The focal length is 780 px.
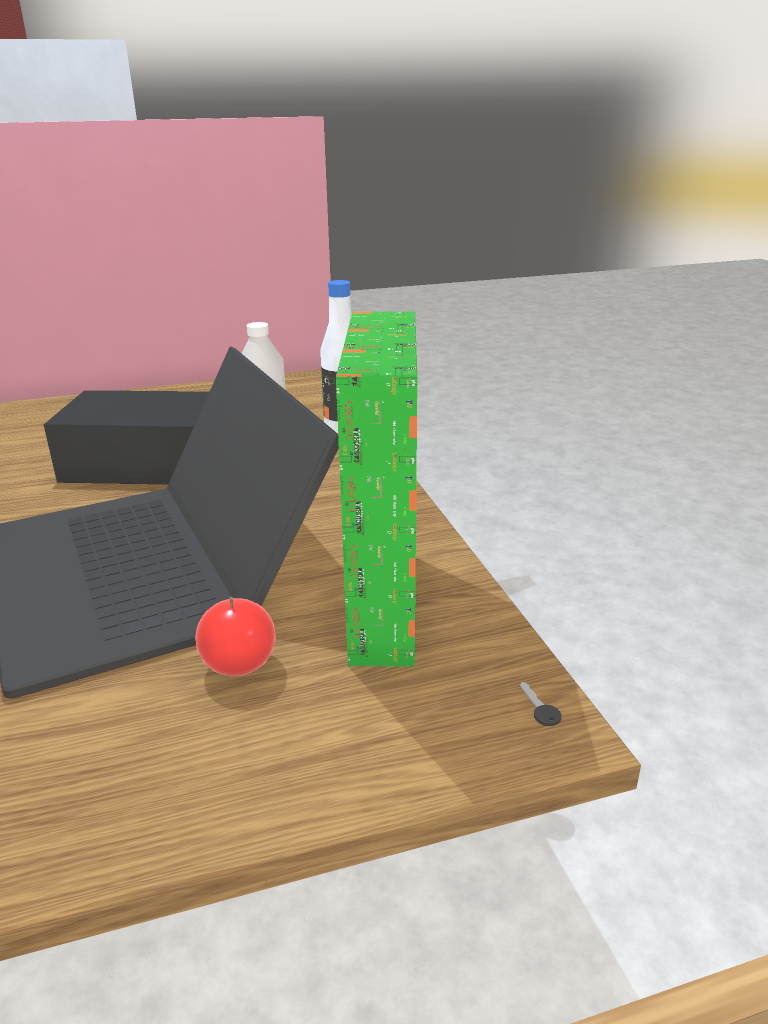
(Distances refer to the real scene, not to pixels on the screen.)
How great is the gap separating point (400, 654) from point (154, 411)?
54.2 centimetres

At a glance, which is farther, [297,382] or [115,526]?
[297,382]

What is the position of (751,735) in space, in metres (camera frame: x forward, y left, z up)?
(1.594, -0.752, -0.457)

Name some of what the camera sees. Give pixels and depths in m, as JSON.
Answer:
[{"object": "key", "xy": [541, 709], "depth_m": 0.650}]

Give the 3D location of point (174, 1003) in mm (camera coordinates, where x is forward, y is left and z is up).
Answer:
(1136, 305, -716)

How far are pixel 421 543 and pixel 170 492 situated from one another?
13.15 inches

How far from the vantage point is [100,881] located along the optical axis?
0.515 meters

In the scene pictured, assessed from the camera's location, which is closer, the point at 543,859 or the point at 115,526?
the point at 115,526

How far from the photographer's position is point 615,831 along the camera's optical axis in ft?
4.564

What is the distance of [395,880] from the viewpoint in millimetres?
1309

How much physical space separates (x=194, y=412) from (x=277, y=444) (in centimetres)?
29.4

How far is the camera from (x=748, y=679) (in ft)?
5.728

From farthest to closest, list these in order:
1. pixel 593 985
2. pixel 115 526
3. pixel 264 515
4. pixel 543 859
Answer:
pixel 543 859 → pixel 593 985 → pixel 115 526 → pixel 264 515

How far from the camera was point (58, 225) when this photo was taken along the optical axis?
123.6 centimetres

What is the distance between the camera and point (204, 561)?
845 millimetres

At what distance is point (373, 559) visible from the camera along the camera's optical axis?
0.651m

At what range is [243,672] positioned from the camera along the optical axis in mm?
676

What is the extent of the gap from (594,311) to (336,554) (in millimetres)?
4215
